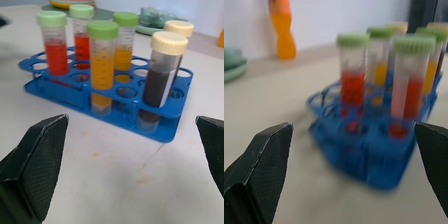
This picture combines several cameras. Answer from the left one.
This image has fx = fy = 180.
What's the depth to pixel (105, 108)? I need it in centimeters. 25.1 cm
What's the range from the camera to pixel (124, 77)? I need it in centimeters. 27.2 cm
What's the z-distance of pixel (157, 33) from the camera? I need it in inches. 7.1 in
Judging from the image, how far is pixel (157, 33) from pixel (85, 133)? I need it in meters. 0.141 m
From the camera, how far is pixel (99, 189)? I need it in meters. 0.175 m
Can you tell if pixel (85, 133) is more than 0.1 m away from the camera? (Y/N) Y
